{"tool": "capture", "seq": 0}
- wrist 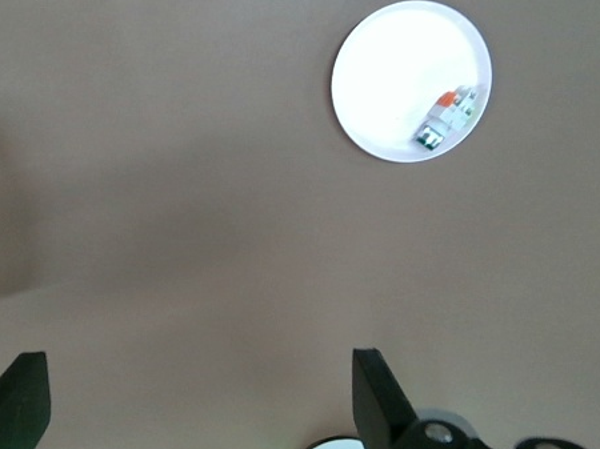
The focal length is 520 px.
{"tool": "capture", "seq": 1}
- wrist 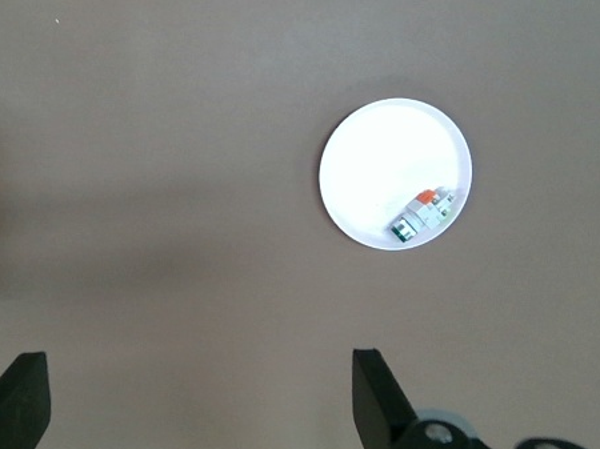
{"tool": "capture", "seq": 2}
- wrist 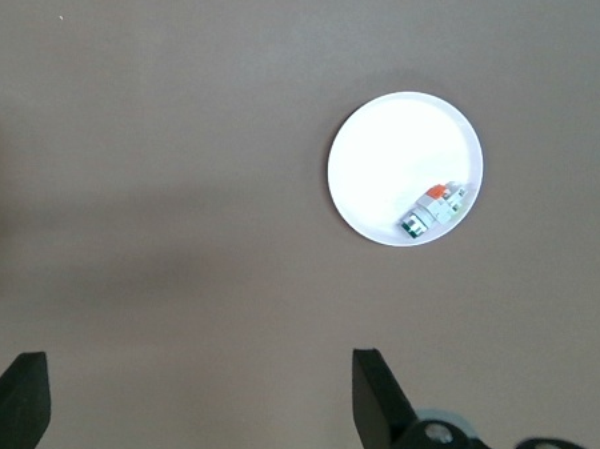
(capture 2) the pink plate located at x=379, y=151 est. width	7in
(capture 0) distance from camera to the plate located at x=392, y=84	24in
